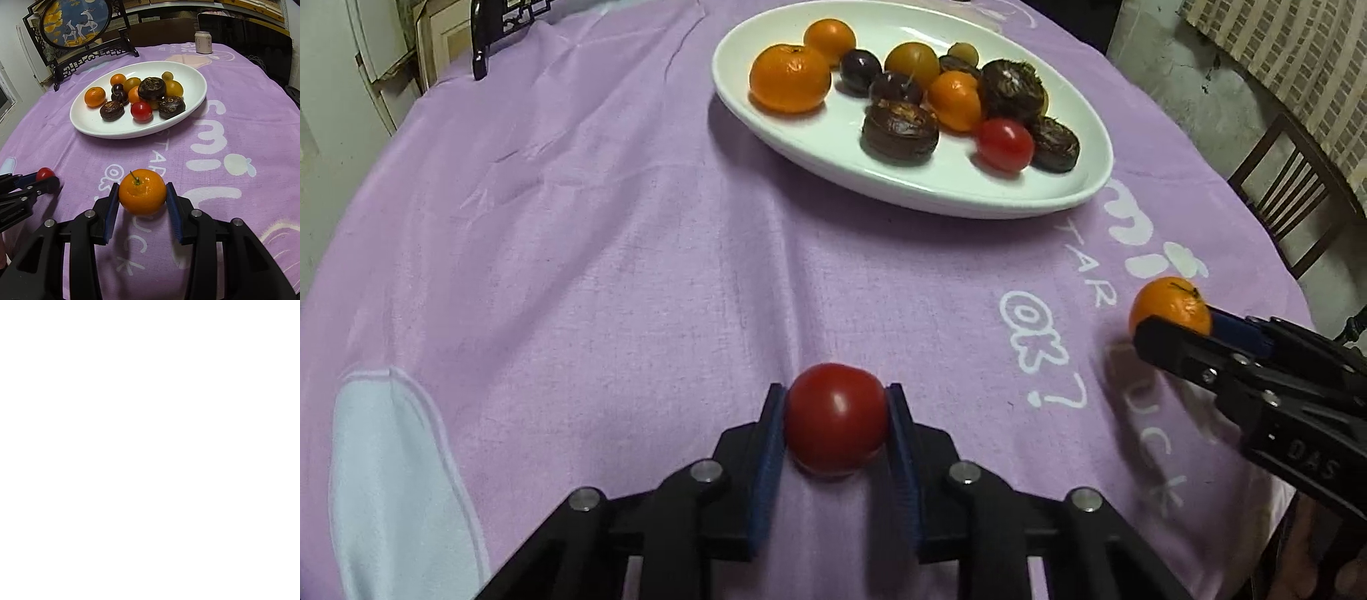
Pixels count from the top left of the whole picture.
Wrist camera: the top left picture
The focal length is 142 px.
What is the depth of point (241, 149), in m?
0.149
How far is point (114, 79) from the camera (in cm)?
27.5
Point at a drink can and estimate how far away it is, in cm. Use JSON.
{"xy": [203, 42], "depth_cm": 36.5}
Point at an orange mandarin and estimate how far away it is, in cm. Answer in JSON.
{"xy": [143, 191], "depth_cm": 10.0}
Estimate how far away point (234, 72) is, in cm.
27.0
